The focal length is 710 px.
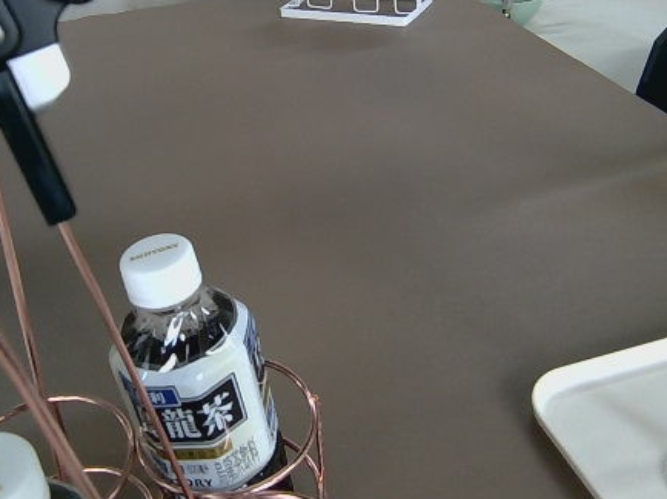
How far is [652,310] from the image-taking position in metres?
0.55

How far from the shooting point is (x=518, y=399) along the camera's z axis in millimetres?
490

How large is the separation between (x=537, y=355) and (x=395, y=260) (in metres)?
0.15

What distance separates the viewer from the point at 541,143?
2.541 ft

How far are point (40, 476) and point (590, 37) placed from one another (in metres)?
1.30

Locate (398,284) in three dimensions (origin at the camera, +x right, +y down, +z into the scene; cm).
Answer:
(5.3, 2.9, 59.4)

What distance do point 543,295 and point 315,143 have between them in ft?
1.09

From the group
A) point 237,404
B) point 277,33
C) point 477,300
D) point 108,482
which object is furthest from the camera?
point 277,33

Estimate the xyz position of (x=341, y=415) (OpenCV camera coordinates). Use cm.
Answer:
(0.5, 11.1, 48.5)

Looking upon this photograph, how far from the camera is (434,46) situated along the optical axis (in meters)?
1.03

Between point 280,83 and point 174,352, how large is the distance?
72.5cm

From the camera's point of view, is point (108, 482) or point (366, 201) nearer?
point (108, 482)

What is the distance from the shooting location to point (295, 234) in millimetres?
662

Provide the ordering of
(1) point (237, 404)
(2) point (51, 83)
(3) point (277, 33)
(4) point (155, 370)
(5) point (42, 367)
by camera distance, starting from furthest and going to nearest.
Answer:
(3) point (277, 33), (5) point (42, 367), (1) point (237, 404), (4) point (155, 370), (2) point (51, 83)

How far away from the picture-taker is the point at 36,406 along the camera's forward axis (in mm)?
161

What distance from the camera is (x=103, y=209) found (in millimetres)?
716

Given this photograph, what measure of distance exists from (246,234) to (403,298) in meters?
0.17

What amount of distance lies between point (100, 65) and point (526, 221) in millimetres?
715

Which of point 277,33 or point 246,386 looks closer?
point 246,386

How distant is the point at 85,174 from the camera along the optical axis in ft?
2.56

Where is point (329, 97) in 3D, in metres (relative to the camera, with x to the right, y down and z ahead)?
(-0.005, -0.196, 0.910)

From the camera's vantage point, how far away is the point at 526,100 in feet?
2.84

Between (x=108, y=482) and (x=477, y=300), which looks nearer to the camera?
(x=108, y=482)
